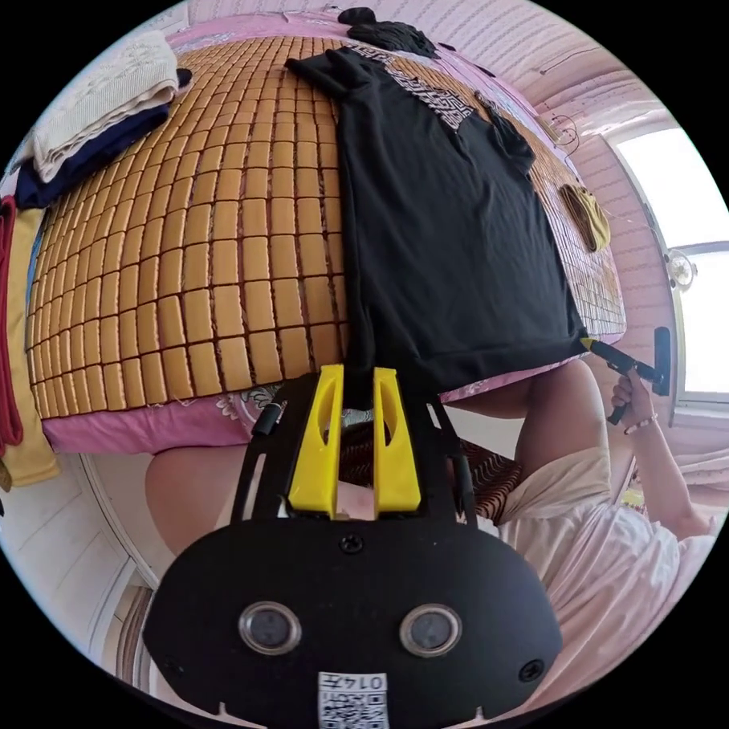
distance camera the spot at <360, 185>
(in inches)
8.3
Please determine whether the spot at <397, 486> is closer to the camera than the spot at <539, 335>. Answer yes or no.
yes
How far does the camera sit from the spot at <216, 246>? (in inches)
6.6
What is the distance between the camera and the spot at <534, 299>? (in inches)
12.9
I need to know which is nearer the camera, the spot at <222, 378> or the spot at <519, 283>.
spot at <222, 378>
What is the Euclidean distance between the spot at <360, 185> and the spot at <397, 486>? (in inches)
11.1
